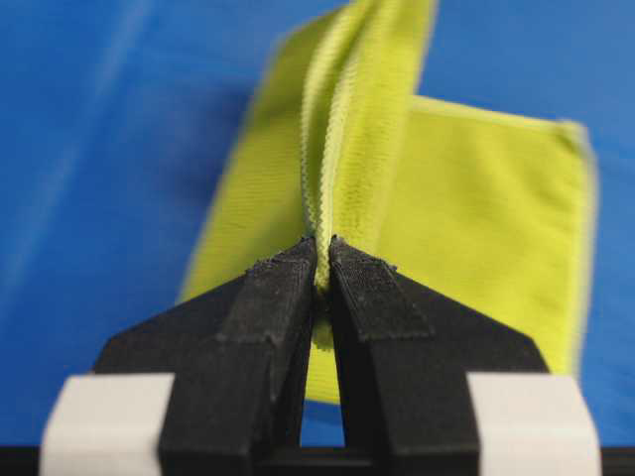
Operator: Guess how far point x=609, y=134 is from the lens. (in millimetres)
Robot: 307 millimetres
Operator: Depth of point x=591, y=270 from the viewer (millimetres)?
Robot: 276 millimetres
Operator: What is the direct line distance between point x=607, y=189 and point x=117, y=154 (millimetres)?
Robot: 229 millimetres
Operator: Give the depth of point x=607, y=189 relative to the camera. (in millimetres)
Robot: 293 millimetres
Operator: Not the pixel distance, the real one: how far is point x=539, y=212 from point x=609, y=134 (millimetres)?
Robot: 65 millimetres
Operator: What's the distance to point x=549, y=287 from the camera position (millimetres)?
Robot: 266 millimetres
